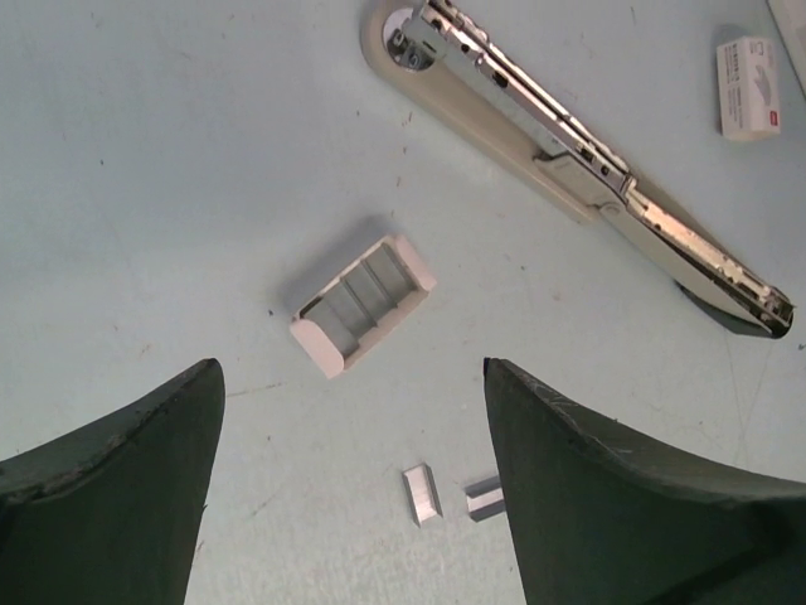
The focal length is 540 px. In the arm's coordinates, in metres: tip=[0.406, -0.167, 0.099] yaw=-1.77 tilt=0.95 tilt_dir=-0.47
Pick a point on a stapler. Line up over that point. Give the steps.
Stapler: at (432, 53)
Spot straight below the gripper: (284, 349)
Offset right in the picture ≈ 0.062 m
Offset up in the picture ≈ 0.129 m
Picture right, in the arm's axes = (cos(yaw), sin(yaw)) = (cos(-1.77), sin(-1.77)) = (-0.198, -0.980)
Picture up, in the arm's axes = (-sin(yaw), cos(yaw)) = (0.980, -0.198)
Move = offset right × picture right + offset up × picture up = 0.062 × (-0.198, -0.980) + 0.129 × (0.980, -0.198) = (0.114, -0.086) m
New position = tip + move = (0.406, -0.167) + (0.114, -0.086) = (0.520, -0.253) m
Distance to move = √(0.114² + (-0.086)²) = 0.143 m
Already lined up (within 0.02 m)? 0.143 ≥ 0.02, so no
